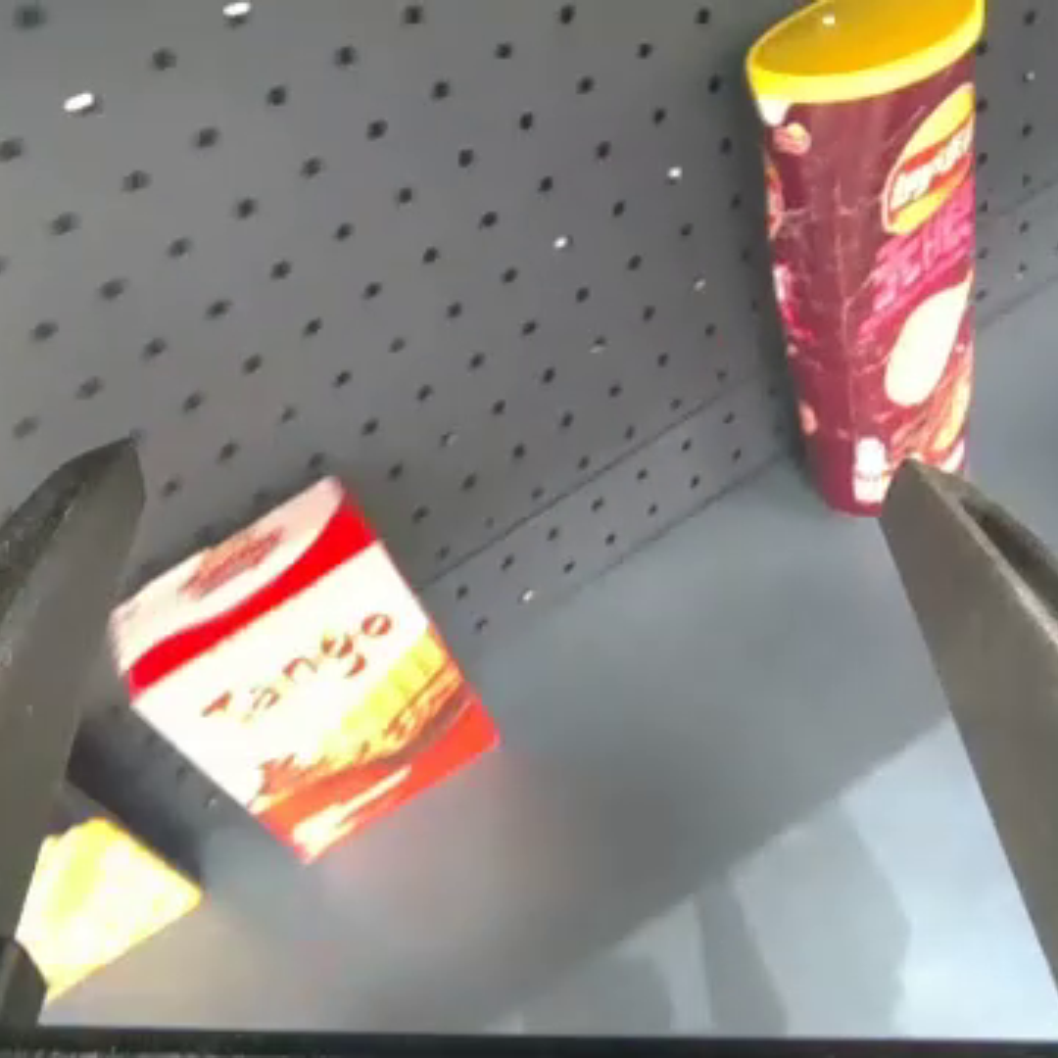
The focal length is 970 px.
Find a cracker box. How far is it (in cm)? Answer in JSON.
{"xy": [295, 680], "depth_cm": 34.3}
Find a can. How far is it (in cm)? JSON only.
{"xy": [862, 83], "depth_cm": 29.2}
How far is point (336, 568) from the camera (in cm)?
32.5
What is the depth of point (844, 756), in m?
0.362
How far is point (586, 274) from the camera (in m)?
0.369
